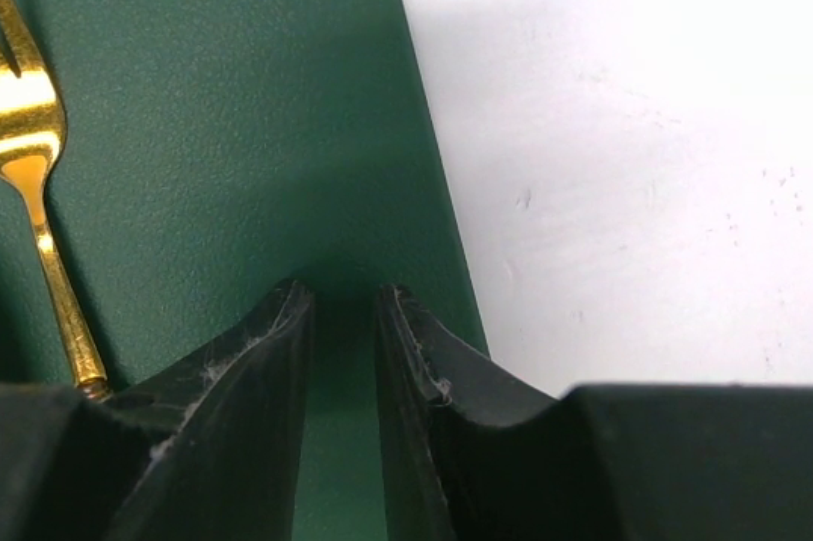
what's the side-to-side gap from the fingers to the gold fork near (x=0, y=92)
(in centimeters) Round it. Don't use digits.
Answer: left by eight centimetres
